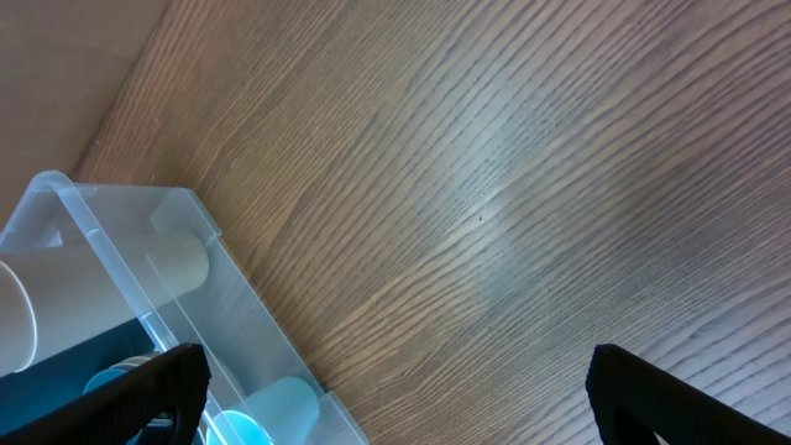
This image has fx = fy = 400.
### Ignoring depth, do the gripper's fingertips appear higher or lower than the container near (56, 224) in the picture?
lower

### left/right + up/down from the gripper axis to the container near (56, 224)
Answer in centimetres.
30.6 cm left / 8.1 cm down

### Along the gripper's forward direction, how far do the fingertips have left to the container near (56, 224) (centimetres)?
25.2 cm

